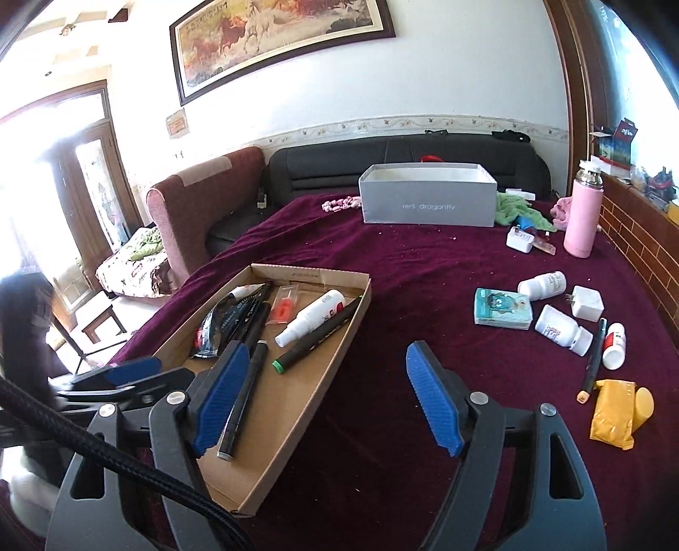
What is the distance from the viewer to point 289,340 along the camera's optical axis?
278 millimetres

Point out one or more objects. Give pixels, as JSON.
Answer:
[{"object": "braided black cable", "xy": [127, 471]}, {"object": "loose marker", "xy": [593, 360]}, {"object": "cardboard tray", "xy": [340, 339]}]

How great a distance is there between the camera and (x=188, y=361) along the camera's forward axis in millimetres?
290

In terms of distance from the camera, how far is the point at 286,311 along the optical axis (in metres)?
0.330

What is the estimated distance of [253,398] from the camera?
0.234 meters

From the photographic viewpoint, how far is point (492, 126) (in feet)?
3.868

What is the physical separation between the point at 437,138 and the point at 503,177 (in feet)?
1.462

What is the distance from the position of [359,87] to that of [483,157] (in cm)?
88.9

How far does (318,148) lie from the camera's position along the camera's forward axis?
151.5cm

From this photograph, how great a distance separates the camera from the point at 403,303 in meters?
0.323

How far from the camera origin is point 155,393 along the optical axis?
11.0 centimetres

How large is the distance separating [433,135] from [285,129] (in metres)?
1.023

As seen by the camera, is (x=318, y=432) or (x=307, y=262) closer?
(x=318, y=432)

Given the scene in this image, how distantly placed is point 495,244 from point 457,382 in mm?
423

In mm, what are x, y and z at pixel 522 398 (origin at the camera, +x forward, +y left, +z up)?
(175, -186, -113)

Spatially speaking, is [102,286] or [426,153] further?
[102,286]

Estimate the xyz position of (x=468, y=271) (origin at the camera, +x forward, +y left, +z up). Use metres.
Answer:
(0.350, -0.213, 0.010)
